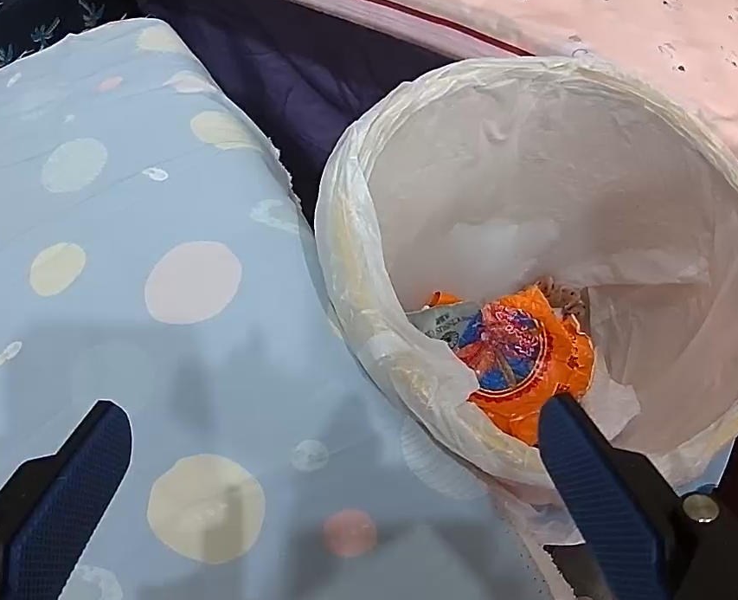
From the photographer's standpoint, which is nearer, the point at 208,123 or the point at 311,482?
the point at 311,482

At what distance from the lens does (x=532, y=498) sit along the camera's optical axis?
194mm

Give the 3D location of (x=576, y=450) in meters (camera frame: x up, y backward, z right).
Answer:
(-0.031, -0.098, 0.042)

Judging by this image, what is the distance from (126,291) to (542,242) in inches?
12.34

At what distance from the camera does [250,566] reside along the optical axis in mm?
179

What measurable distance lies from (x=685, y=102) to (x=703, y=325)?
138 mm

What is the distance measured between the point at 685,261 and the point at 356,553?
27.3 centimetres

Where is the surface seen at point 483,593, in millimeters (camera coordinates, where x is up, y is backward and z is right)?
(-111, -176, 44)

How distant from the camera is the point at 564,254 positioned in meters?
0.41

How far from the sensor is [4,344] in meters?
0.22

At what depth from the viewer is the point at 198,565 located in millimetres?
178

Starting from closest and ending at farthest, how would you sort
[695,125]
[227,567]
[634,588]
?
[634,588] < [227,567] < [695,125]

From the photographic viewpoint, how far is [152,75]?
33.5 cm

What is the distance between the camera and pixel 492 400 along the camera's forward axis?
12.79 inches

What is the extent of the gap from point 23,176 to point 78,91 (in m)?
0.09

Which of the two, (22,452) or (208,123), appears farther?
(208,123)

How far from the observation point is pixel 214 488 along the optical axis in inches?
7.65
